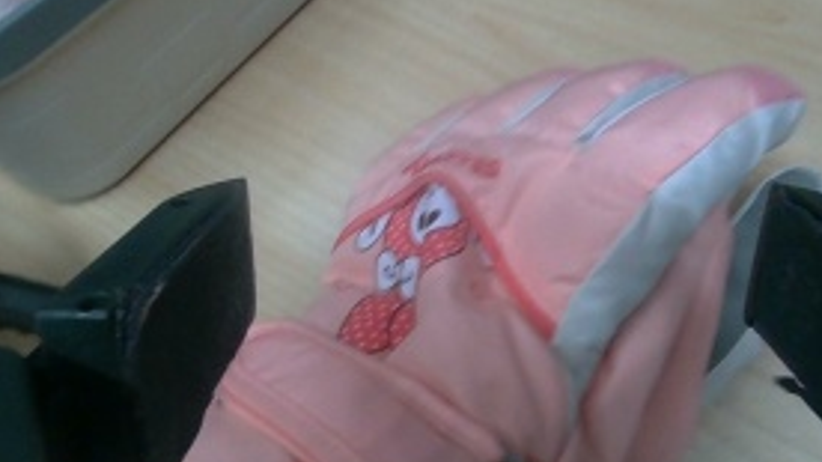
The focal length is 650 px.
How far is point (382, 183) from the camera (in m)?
0.177
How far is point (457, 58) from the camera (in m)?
0.293
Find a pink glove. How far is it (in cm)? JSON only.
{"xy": [463, 412], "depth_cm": 12.1}
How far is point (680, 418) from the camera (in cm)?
15.4
